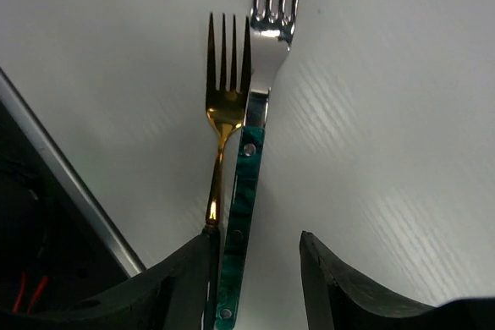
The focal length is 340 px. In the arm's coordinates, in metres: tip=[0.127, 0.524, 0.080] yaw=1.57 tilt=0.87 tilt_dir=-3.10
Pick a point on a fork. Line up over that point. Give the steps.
Fork: pixel (271, 25)
Where the gripper would land: (261, 231)
Offset right in the picture ≈ 0.008 m
Offset up in the picture ≈ 0.111 m
Picture right, in the arm's axes = (cos(yaw), sin(yaw)) = (cos(1.57), sin(1.57)) = (0.001, 1.000)
Picture up, in the arm's axes = (-sin(yaw), cos(yaw)) = (-1.000, 0.001)
Move = offset right × picture right + offset up × picture up = 0.008 × (0.001, 1.000) + 0.111 × (-1.000, 0.001) = (-0.111, 0.008) m
New position = tip + move = (0.127, 0.524) + (-0.111, 0.008) = (0.016, 0.532) m
Length of the move = √((-0.111)² + 0.008²) = 0.111 m
Already lined up (within 0.02 m)? 0.111 ≥ 0.02, so no
